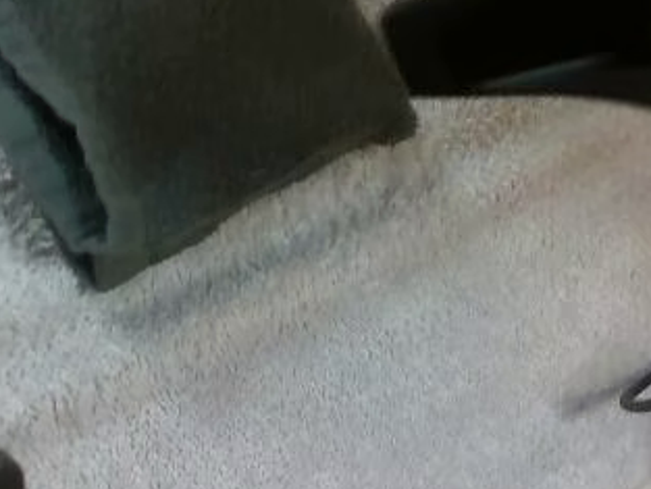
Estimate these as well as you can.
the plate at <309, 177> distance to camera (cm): Not in the image
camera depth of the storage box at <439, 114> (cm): Not in frame
the folded towel at <119, 21> camera depth (cm): 39.5
